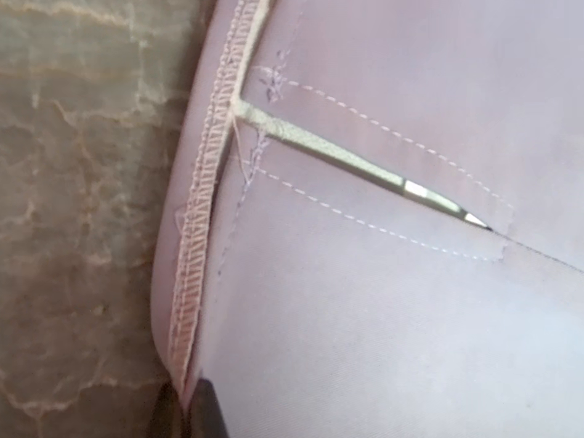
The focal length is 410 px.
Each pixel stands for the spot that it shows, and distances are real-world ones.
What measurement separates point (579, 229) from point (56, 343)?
0.417 ft

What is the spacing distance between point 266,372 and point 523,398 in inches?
2.49

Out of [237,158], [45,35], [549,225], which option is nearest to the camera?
[45,35]

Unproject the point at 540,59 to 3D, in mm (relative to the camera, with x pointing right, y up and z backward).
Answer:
(56, 36, -113)

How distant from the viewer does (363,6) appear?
4.02 inches

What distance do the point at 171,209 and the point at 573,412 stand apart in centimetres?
11.2

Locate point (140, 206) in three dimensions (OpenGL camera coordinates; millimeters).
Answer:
(-35, 3, -92)

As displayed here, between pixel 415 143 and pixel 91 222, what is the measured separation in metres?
0.077

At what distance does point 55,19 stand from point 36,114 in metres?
0.020

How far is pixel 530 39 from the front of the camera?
0.111m

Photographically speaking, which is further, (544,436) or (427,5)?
(544,436)

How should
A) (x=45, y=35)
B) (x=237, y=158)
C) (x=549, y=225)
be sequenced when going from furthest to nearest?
(x=549, y=225), (x=237, y=158), (x=45, y=35)

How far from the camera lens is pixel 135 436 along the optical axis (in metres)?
0.096

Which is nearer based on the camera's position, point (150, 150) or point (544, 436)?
point (150, 150)

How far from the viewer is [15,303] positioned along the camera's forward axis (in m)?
0.080

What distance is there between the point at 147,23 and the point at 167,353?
72mm

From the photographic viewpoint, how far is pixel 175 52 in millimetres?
92

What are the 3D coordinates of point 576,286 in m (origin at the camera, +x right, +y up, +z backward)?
(0.067, -0.014, -0.127)

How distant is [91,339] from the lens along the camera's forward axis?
0.293ft

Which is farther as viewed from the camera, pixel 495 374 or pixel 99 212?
pixel 495 374

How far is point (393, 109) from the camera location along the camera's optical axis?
0.343ft

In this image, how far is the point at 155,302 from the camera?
94 mm

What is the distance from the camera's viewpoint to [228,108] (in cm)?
9.5
